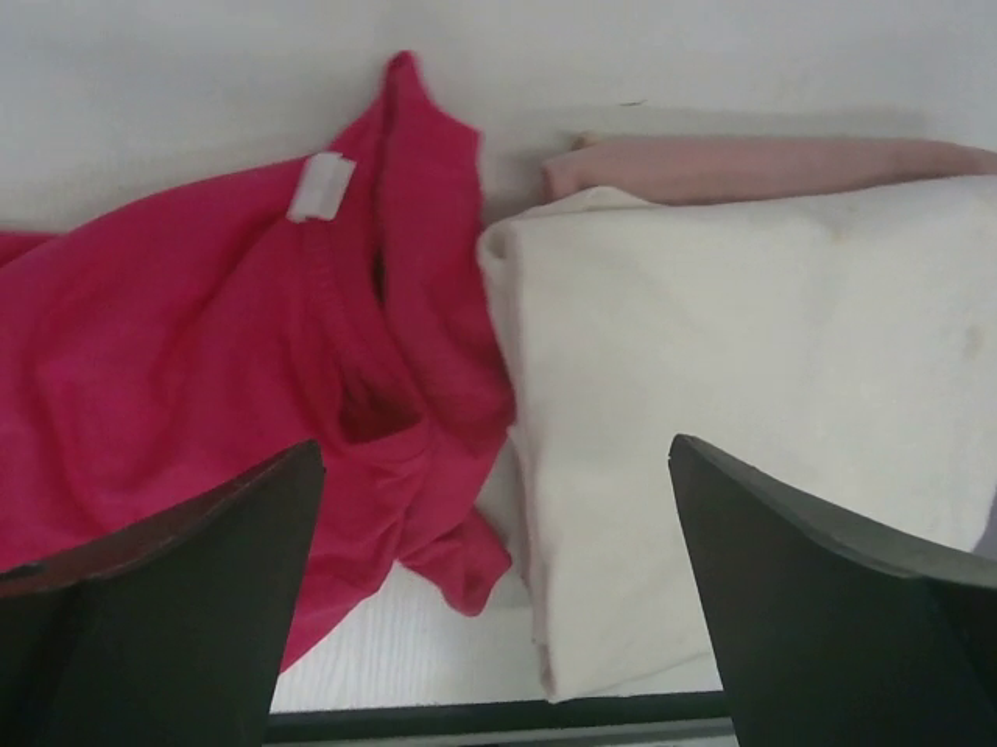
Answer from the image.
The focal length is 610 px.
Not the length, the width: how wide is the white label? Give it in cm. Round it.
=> Close to 2 centimeters.
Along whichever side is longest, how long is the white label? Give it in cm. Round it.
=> Maybe 3 centimeters.
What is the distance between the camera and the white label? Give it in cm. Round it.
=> Its depth is about 26 centimeters.
